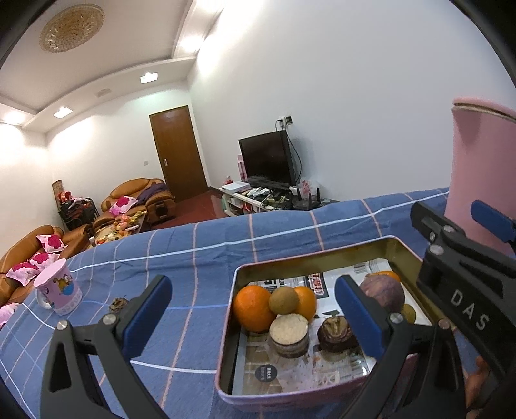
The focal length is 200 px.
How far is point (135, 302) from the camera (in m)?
0.07
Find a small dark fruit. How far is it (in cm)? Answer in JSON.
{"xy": [118, 304], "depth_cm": 22.2}
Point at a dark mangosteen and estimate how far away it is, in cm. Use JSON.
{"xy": [337, 332], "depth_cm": 13.7}
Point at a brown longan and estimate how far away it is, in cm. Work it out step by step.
Pixel: (284, 300)
Edge pixels: (268, 300), (299, 300)
Span in pixels = 299 − 268 = 31 px
Real span ≈ 2.7 cm
Distance from the camera = focal length × real span ÷ span in pixels = 200 × 2.7 ÷ 31 = 17.4 cm
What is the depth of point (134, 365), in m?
0.15
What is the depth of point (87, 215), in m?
2.81
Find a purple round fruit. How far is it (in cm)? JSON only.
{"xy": [384, 292], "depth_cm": 12.1}
